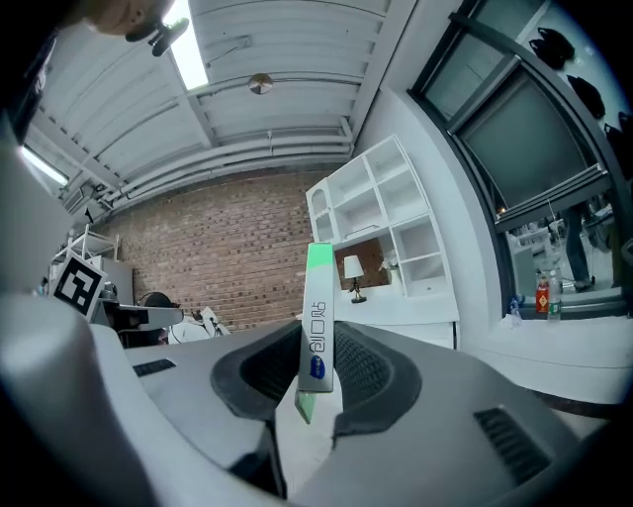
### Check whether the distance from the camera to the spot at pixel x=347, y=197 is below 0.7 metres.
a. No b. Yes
a.

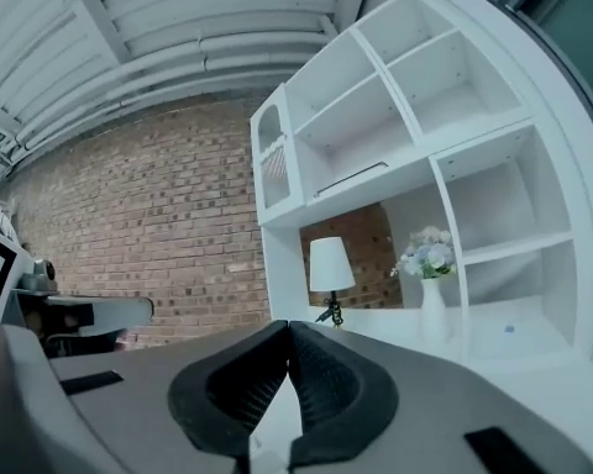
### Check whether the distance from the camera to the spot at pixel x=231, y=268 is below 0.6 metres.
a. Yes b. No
b.

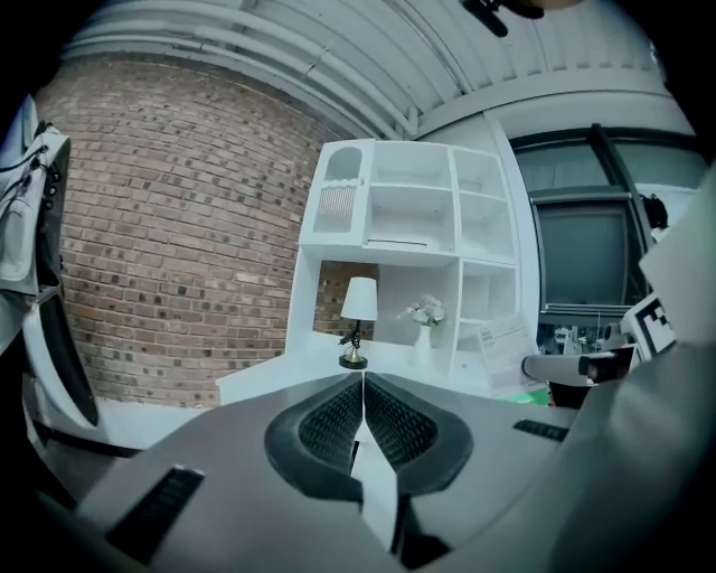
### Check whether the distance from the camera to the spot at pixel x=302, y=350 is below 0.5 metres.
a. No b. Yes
a.

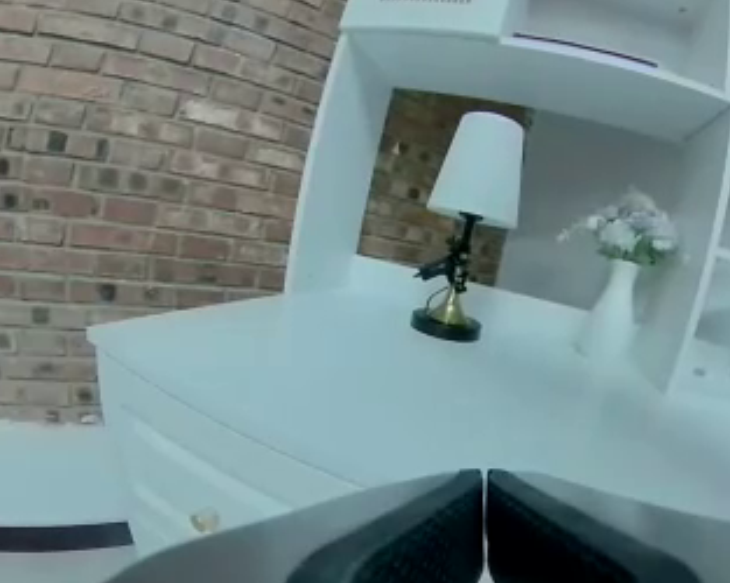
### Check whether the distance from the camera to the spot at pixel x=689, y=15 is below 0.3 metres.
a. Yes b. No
b.

